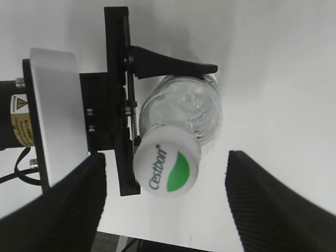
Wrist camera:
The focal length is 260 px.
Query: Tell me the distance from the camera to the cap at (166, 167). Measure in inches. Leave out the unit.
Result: 4.9
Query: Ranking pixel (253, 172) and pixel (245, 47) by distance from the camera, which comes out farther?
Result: pixel (245, 47)
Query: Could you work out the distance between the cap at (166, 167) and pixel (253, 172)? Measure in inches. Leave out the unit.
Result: 1.7
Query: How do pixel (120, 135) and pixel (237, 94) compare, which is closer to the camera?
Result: pixel (120, 135)
